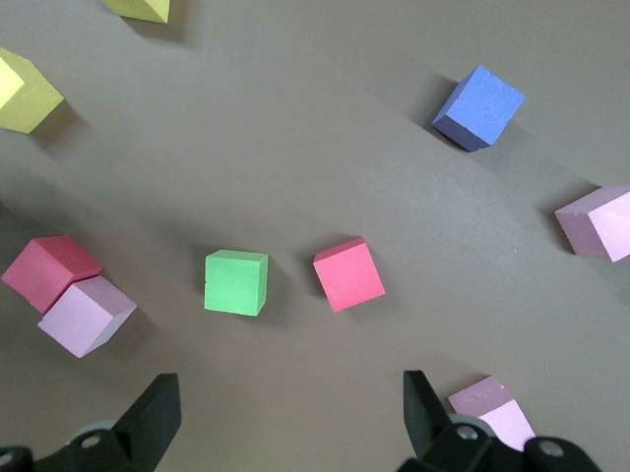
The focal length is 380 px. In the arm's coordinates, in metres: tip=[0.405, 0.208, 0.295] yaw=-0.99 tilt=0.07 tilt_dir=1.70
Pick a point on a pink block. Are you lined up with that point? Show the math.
Pink block: pixel (345, 267)
Going straight down, the gripper lands at: (318, 274)
Gap right in the picture ~ 0.028 m
Gap up in the picture ~ 0.006 m
Picture right, in the arm's axes = (cos(yaw), sin(yaw)) = (cos(-0.99), sin(-0.99)) = (0.549, -0.836)
Picture up, in the arm's axes = (-sin(yaw), cos(yaw)) = (0.836, 0.549)
Move = gap right * picture right + gap up * picture up = 0.028 * (0.549, -0.836) + 0.006 * (0.836, 0.549) = (0.020, -0.020) m
New position = tip + move = (0.405, 0.208) + (0.020, -0.020) = (0.425, 0.188) m
Length of the move = sqrt(0.020**2 + (-0.020)**2) = 0.028 m
Lined up (within 0.02 m)? 0.028 >= 0.02, so no
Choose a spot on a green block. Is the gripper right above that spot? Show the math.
Green block: pixel (234, 272)
Going straight down, the gripper lands at: (318, 274)
Gap right in the picture ~ -0.089 m
Gap up in the picture ~ 0.002 m
Picture right, in the arm's axes = (cos(yaw), sin(yaw)) = (cos(-0.99), sin(-0.99)) = (0.549, -0.836)
Picture up, in the arm's axes = (-sin(yaw), cos(yaw)) = (0.836, 0.549)
Move = gap right * picture right + gap up * picture up = -0.089 * (0.549, -0.836) + 0.002 * (0.836, 0.549) = (-0.047, 0.076) m
New position = tip + move = (0.405, 0.208) + (-0.047, 0.076) = (0.358, 0.284) m
Length of the move = sqrt((-0.047)**2 + 0.076**2) = 0.089 m
Lined up (within 0.02 m)? 0.089 >= 0.02, so no
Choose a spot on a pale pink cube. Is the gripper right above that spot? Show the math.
Pale pink cube: pixel (486, 400)
Going straight down, the gripper lands at: (318, 274)
Gap right in the picture ~ 0.188 m
Gap up in the picture ~ -0.151 m
Picture right, in the arm's axes = (cos(yaw), sin(yaw)) = (cos(-0.99), sin(-0.99)) = (0.549, -0.836)
Picture up, in the arm's axes = (-sin(yaw), cos(yaw)) = (0.836, 0.549)
Move = gap right * picture right + gap up * picture up = 0.188 * (0.549, -0.836) + (-0.151) * (0.836, 0.549) = (-0.023, -0.240) m
New position = tip + move = (0.405, 0.208) + (-0.023, -0.240) = (0.382, -0.032) m
Length of the move = sqrt((-0.023)**2 + (-0.240)**2) = 0.241 m
Lined up (within 0.02 m)? 0.241 >= 0.02, so no
